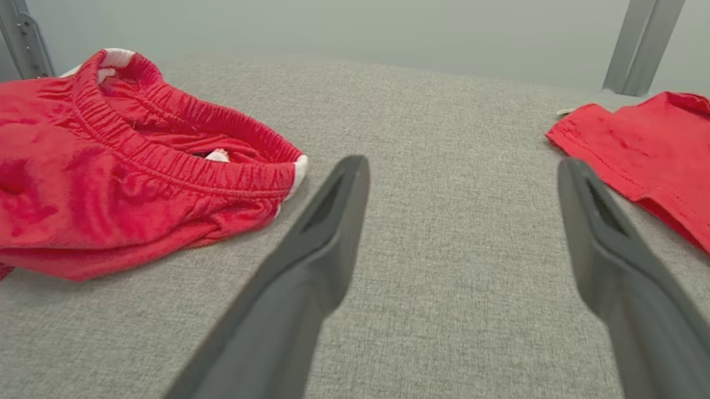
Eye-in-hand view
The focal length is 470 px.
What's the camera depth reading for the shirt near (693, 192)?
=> In camera coordinates, the shirt near (693, 192) has a depth of 259mm.
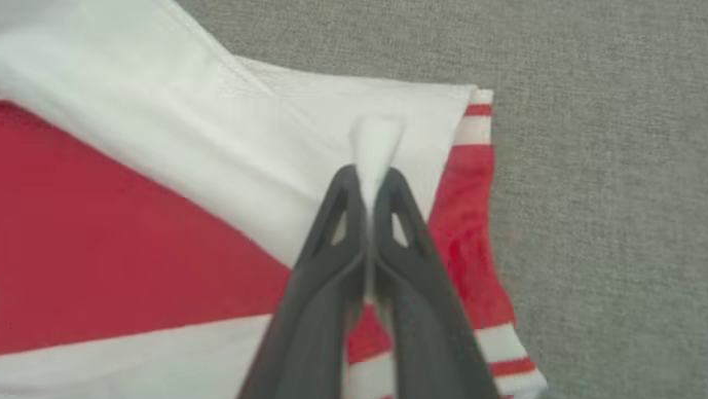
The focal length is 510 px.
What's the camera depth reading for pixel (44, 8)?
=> In camera coordinates, pixel (44, 8) has a depth of 132mm.
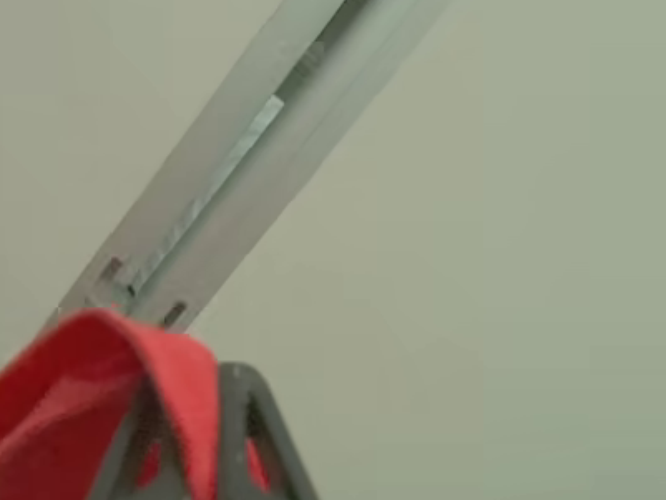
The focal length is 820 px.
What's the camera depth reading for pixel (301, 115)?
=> In camera coordinates, pixel (301, 115) has a depth of 487mm.
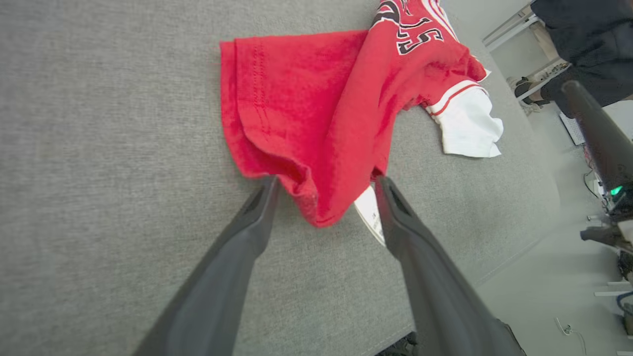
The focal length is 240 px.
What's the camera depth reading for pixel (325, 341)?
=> In camera coordinates, pixel (325, 341) has a depth of 155mm.
